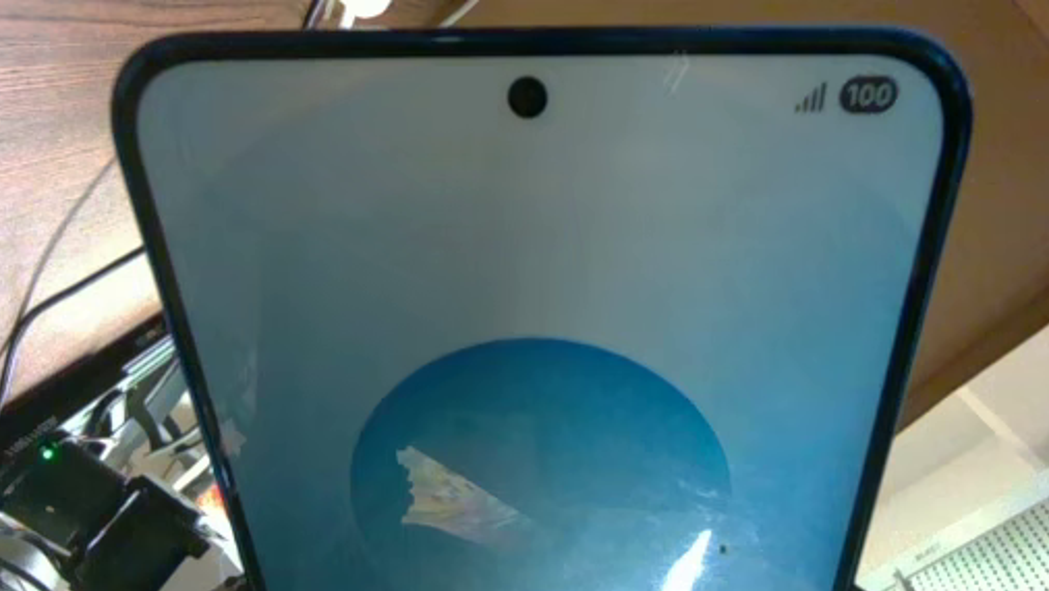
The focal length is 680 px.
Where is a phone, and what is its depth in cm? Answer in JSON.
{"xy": [544, 251], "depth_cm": 6.8}
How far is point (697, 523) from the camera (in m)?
0.082
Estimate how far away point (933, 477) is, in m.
2.533
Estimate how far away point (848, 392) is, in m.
0.073
